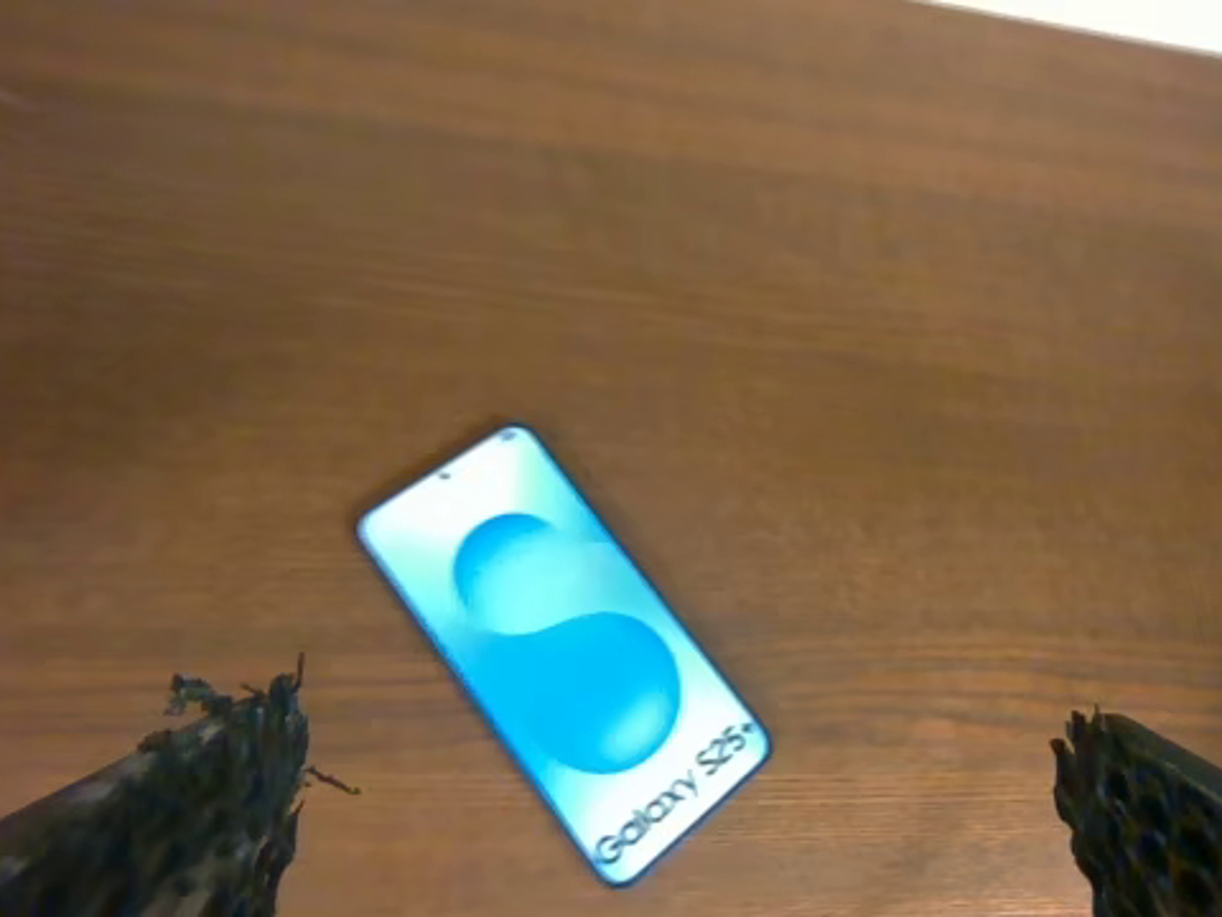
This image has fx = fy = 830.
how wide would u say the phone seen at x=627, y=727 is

7.4cm

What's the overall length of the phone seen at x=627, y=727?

15.6cm

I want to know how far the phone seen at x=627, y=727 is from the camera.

28.7cm

